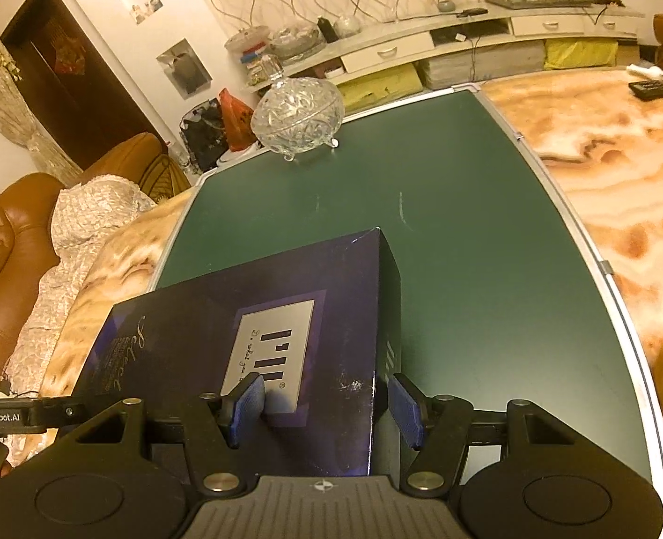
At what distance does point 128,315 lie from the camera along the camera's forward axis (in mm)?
234

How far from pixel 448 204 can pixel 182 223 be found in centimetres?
46.2

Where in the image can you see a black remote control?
(652, 88)

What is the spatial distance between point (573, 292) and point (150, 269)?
62.6 cm

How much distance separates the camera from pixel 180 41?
161.8cm

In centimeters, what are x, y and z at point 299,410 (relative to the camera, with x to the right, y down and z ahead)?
(-1.3, 5.7, 13.4)

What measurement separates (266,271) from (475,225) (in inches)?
8.86

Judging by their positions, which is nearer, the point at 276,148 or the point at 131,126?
the point at 276,148

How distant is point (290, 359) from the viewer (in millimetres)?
154

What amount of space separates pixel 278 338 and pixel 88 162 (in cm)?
285.4

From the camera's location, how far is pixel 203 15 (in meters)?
1.519

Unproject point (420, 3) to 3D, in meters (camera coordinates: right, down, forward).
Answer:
(0.508, -1.523, 1.510)

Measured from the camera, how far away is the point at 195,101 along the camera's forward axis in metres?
1.917

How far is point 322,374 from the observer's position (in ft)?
0.466

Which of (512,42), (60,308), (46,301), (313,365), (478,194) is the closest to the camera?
(313,365)

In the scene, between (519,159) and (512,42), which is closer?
(519,159)

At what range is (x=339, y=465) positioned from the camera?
111 mm

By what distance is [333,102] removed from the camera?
0.491 m
